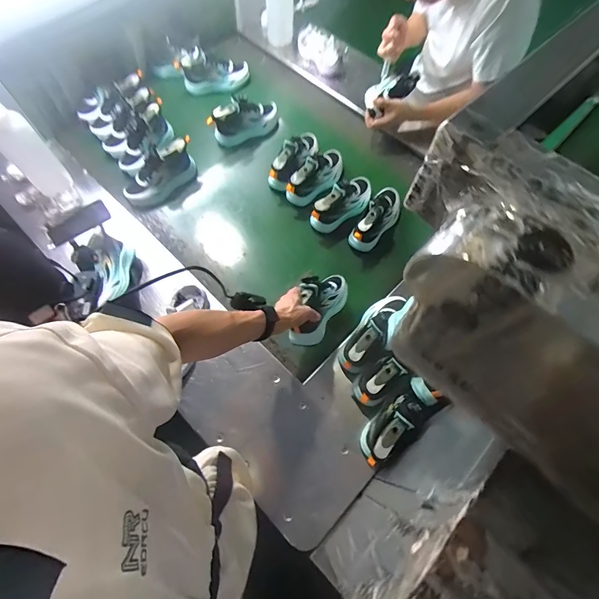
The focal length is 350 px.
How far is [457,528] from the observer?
358 mm

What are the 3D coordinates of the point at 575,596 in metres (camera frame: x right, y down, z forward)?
(0.267, 0.288, 0.339)

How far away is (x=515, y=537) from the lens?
0.355 meters

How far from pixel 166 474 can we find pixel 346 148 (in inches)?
44.53

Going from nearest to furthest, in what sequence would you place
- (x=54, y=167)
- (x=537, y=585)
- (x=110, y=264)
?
(x=537, y=585), (x=110, y=264), (x=54, y=167)

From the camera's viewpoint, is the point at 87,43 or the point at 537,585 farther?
the point at 87,43

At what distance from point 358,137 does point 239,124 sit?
1.295ft

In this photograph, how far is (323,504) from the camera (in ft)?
2.350

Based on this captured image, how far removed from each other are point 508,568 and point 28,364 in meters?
0.452

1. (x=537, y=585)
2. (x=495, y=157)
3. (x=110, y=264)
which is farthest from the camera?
(x=110, y=264)

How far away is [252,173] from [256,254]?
242 mm

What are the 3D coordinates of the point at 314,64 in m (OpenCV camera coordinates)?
(0.050, -0.780, 1.163)

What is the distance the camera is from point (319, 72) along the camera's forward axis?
115.8 centimetres

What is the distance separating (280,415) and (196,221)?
2.034 ft

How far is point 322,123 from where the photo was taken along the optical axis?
3.844 ft

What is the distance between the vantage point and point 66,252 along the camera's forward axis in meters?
0.976

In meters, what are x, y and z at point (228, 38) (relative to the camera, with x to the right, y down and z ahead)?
(-0.257, -0.943, 1.266)

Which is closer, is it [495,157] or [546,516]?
[495,157]

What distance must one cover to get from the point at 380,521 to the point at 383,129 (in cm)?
102.5

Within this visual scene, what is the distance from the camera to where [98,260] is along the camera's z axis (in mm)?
808

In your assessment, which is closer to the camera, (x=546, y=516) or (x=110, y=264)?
(x=546, y=516)

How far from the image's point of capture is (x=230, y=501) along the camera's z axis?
0.559 m

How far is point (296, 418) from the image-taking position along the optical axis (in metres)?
0.785
